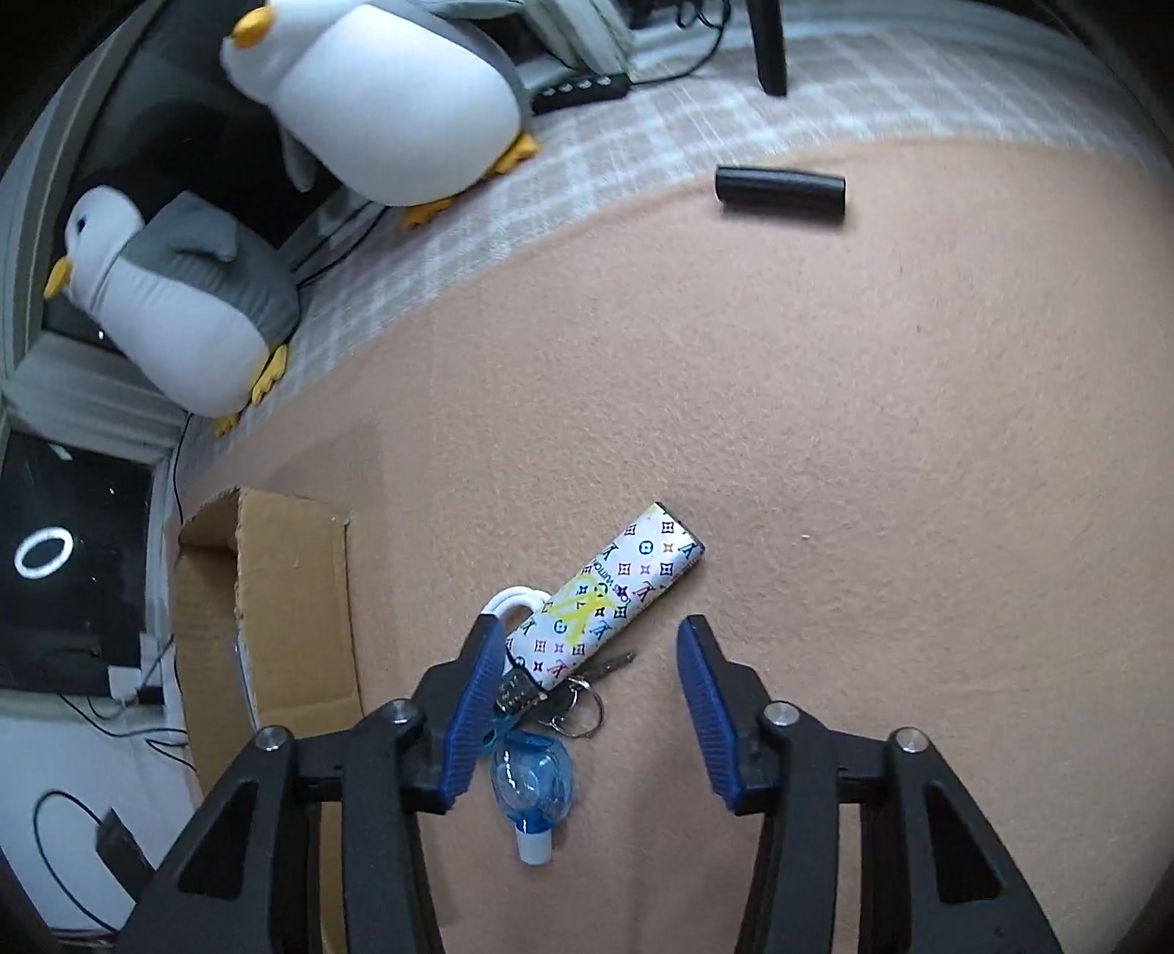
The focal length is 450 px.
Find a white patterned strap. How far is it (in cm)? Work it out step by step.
Location: (624, 579)
Edges: (521, 667), (683, 524)
Size in the image = √((683 - 521)² + (667 - 524)²) = 216 px
Real size ≈ 6.6 cm
Distance = focal length · real size / size in the image = 450 · 6.6 / 216 = 13.8 cm
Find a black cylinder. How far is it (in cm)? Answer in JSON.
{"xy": [781, 191], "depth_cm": 12.9}
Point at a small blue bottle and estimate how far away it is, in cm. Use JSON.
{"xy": [531, 778], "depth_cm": 14.2}
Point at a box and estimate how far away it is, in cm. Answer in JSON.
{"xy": [293, 601], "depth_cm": 17.2}
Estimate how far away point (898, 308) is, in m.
0.12
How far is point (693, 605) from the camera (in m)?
0.14
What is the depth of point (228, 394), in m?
0.29
